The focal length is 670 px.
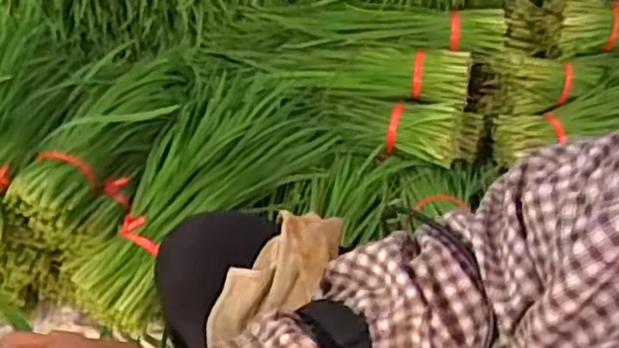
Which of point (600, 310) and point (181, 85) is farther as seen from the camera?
point (181, 85)

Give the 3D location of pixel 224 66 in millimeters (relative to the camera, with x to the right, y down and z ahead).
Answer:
(-159, -202, 1259)

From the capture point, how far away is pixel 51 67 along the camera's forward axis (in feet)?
3.270

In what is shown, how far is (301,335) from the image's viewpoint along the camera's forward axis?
0.380 meters

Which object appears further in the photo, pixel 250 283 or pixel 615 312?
pixel 250 283

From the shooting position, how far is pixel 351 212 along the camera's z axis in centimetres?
95.0

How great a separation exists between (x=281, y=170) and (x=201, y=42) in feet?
1.373

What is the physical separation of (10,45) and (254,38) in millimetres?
427

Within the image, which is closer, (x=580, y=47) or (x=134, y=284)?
(x=134, y=284)

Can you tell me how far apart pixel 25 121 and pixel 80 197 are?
0.176 metres

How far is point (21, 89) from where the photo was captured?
93.2cm

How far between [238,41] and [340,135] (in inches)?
12.80

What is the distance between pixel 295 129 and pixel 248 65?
0.910ft

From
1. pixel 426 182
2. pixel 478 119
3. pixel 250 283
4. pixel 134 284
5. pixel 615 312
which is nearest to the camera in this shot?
pixel 615 312

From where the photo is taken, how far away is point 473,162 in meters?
1.114

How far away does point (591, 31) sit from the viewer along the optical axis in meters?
1.122

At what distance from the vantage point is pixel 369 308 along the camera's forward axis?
1.333 feet

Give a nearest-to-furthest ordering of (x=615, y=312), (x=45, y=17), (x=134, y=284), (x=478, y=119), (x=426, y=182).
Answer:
1. (x=615, y=312)
2. (x=134, y=284)
3. (x=426, y=182)
4. (x=478, y=119)
5. (x=45, y=17)

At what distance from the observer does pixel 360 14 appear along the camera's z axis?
117.9cm

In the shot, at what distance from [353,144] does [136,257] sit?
394 mm

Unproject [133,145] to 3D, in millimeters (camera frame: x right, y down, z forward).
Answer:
(-250, -41, 955)

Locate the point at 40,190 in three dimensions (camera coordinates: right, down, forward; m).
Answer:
(-0.321, 0.020, 0.803)

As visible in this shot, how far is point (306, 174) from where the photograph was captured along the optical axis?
0.980 metres
